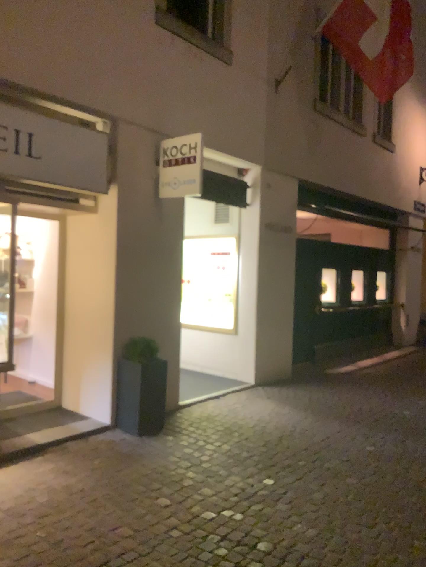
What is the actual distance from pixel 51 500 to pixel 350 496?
2132 millimetres

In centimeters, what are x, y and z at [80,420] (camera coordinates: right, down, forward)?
(-132, 143, 477)

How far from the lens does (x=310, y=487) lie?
363cm

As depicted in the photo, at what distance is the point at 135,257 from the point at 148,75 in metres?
1.88

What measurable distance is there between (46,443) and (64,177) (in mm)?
2369

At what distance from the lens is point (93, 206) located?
4.84 m

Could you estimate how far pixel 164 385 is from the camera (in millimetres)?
4969

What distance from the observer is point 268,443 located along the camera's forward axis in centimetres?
450

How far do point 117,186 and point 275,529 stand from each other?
3356 millimetres

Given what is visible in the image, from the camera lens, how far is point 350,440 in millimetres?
4578

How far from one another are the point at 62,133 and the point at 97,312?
1790 millimetres

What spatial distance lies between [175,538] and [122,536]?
328 mm

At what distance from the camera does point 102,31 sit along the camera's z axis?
4523 millimetres

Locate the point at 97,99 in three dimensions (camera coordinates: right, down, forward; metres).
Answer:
(-1.09, -1.69, 4.54)

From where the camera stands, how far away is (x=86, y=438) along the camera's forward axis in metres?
4.44

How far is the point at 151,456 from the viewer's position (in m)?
4.15

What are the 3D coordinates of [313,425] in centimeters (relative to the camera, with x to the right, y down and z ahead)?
(104, 153, 496)

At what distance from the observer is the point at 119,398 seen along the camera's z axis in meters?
4.78
